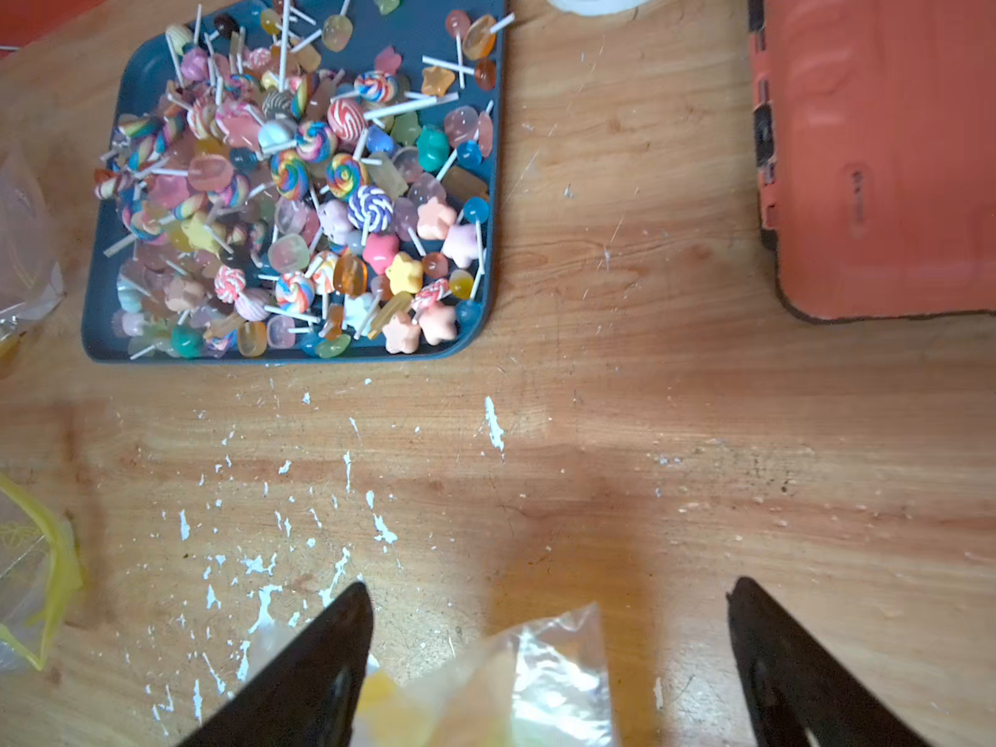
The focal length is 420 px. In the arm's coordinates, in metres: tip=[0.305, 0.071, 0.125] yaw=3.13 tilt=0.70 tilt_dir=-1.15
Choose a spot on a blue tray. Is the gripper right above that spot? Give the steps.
Blue tray: pixel (410, 27)
Going straight down, the gripper lands at: (634, 516)
Offset right in the image ≈ -0.142 m
Offset up in the image ≈ 0.290 m
Image right, in the arm's axes = (cos(yaw), sin(yaw)) = (cos(3.13), sin(3.13)) = (-1.000, 0.012)
Image up, in the arm's axes = (-sin(yaw), cos(yaw)) = (-0.012, -1.000)
Move = offset right × image right + offset up × image up = -0.142 × (-1.000, 0.012) + 0.290 × (-0.012, -1.000) = (0.139, -0.292) m
Target = tip + move = (0.305, 0.071) + (0.139, -0.292) = (0.444, -0.221) m
Distance to move = √(0.139² + (-0.292)²) = 0.323 m
Lined up (within 0.02 m)? 0.323 ≥ 0.02, so no
